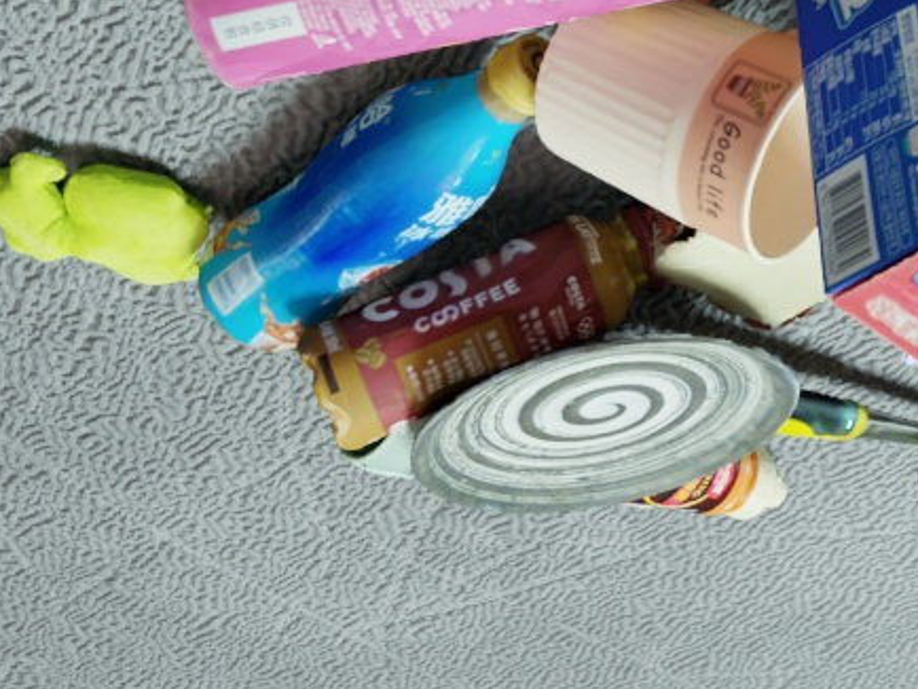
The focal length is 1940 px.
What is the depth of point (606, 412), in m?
0.871
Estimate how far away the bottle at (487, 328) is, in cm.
87.7
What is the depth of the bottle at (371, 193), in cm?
84.4
